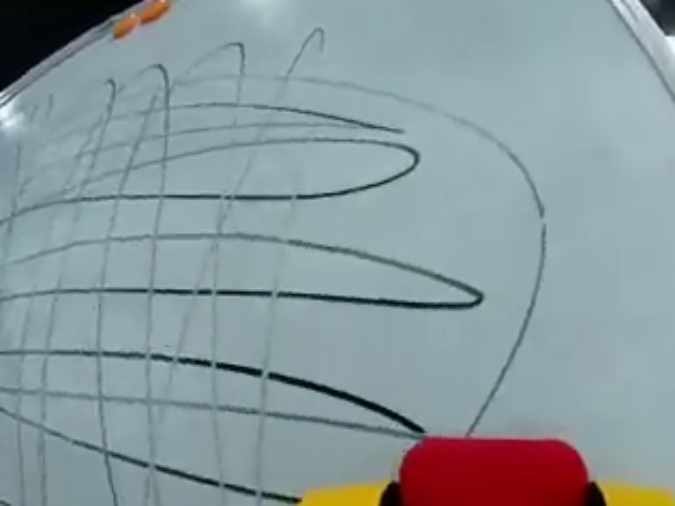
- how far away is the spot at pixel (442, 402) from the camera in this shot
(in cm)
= 12.1
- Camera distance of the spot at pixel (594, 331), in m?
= 0.118
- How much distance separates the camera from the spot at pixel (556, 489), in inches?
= 3.3
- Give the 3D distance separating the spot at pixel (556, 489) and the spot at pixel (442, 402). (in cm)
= 4.3
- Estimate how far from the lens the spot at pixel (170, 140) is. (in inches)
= 8.5
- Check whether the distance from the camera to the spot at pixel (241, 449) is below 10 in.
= yes
